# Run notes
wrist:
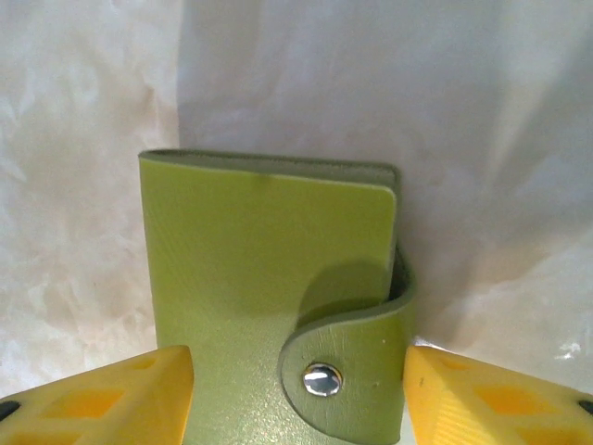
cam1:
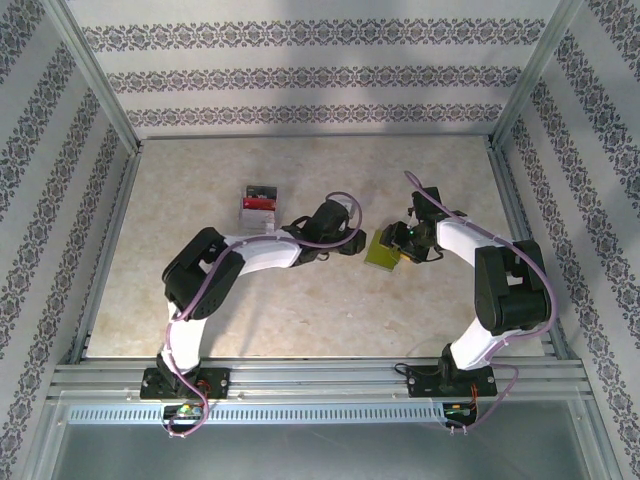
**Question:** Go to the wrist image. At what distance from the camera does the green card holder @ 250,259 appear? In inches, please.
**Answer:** approximately 3.7 inches

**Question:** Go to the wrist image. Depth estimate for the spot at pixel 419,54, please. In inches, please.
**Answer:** approximately 3.3 inches

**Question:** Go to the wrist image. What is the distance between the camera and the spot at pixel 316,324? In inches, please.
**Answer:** approximately 3.5 inches

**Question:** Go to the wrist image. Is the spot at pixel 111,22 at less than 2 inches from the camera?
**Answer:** no

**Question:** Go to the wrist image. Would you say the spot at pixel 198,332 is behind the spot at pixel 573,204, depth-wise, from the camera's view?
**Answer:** yes

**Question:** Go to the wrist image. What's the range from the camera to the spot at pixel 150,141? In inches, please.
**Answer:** approximately 4.9 inches

